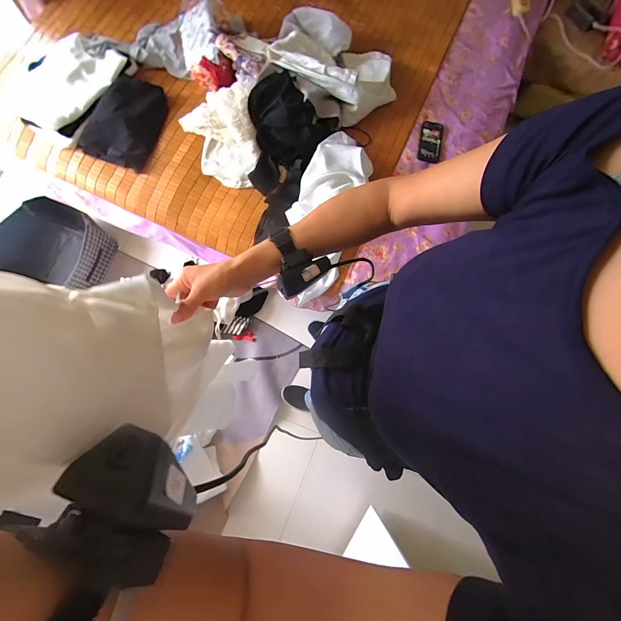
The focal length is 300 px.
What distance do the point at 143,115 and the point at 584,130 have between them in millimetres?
1242

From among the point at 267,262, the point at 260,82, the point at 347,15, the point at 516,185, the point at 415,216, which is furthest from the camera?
the point at 347,15

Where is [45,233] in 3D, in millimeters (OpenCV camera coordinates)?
(-1221, -353, 1373)

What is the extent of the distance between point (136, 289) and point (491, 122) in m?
1.50

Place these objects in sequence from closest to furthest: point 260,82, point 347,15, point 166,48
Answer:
point 260,82, point 166,48, point 347,15

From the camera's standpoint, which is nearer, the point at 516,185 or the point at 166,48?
the point at 516,185

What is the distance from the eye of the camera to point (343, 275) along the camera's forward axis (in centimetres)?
100.9

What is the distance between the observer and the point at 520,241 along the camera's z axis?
0.21 meters

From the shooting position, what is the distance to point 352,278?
102.1 cm

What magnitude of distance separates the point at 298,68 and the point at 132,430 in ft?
4.02

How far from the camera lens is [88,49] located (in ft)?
3.30

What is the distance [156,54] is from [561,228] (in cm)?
144.5

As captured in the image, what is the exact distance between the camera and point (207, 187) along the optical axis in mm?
1053

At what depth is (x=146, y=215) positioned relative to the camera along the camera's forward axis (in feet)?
3.42

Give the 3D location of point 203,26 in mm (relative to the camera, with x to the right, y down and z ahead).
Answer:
(-376, -996, 1047)

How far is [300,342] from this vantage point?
1429 millimetres

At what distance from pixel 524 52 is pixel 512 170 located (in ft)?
5.54

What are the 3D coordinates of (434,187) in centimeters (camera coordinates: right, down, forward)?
(12.7, -12.6, 30.4)

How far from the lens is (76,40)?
100.2 cm

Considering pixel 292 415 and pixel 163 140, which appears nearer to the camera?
pixel 163 140

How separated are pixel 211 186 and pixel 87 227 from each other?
722 mm

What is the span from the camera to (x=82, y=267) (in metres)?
1.36

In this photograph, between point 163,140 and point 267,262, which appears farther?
point 163,140
